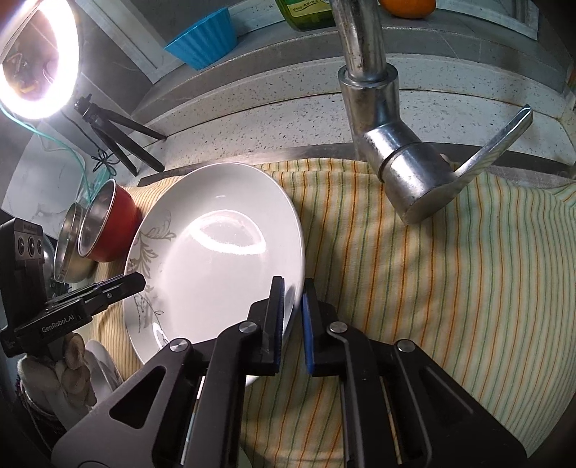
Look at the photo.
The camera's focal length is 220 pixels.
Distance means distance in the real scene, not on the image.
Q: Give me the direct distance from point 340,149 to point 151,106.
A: 0.353 m
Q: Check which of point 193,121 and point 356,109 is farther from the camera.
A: point 193,121
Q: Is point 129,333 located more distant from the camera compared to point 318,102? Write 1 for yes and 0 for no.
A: 0
